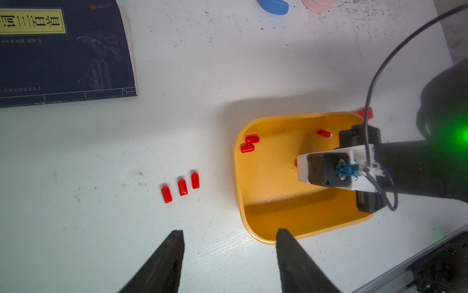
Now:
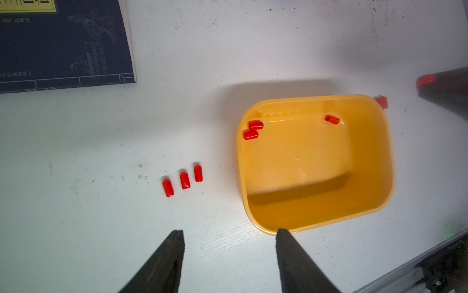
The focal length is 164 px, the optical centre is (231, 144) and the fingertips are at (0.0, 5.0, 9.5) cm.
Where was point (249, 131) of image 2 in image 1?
[246, 145]
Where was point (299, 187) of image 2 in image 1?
[294, 197]
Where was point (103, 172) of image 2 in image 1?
[105, 180]
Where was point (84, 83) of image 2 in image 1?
[89, 97]
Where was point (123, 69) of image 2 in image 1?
[126, 83]
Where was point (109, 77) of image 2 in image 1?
[112, 91]
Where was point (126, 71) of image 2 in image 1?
[129, 85]
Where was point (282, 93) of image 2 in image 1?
[276, 108]
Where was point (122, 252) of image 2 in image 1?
[121, 257]
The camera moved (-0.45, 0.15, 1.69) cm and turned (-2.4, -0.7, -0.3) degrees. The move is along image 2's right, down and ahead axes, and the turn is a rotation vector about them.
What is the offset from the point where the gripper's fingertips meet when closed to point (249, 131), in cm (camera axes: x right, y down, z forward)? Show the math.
Match in image 1: (246, 145)
Lens distortion: small
Corrected for the turn = (246, 145) rotated by (2.4, 0.7, 0.3) degrees = (248, 138)
Shift in y = 138 − 131 = 7 px, too small to triangulate
Depth ≈ 27.1 cm
Right of the camera ≈ 3.0 cm
Down from the camera ≈ -2.0 cm
From the fingertips = (right, down, depth) − fingertips = (3.0, -2.0, 27.1) − (0.0, 5.0, 9.5) = (3.0, -7.0, 17.6) cm
Between the fingers? no
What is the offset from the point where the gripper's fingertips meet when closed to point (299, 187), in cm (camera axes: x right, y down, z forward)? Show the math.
Match in image 1: (294, 197)
Lens distortion: small
Corrected for the turn = (294, 197) rotated by (2.4, 0.7, 0.3) degrees = (295, 190)
Shift in x = 295 − 299 = -4 px, too small to triangulate
Depth ≈ 28.5 cm
Right of the camera ≈ 11.9 cm
Down from the camera ≈ 7.0 cm
From the fingertips = (right, down, depth) − fingertips = (11.9, 7.0, 28.5) − (0.0, 5.0, 9.5) = (11.9, 2.0, 19.0) cm
Between the fingers? no
